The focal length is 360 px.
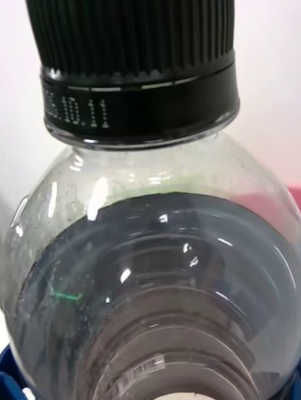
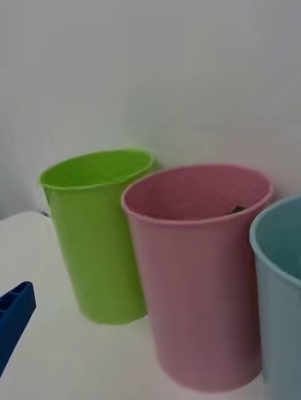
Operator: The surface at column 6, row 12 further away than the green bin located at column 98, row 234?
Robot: yes
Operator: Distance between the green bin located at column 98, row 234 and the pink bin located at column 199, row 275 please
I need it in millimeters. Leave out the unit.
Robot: 179
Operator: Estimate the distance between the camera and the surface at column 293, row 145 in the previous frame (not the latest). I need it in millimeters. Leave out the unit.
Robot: 405
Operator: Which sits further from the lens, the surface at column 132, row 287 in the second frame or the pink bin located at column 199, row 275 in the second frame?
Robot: surface at column 132, row 287 in the second frame
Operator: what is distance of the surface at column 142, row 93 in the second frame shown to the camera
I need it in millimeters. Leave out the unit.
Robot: 526
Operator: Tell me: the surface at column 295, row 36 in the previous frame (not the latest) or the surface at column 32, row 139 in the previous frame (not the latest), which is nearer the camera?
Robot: surface at column 295, row 36 in the previous frame (not the latest)
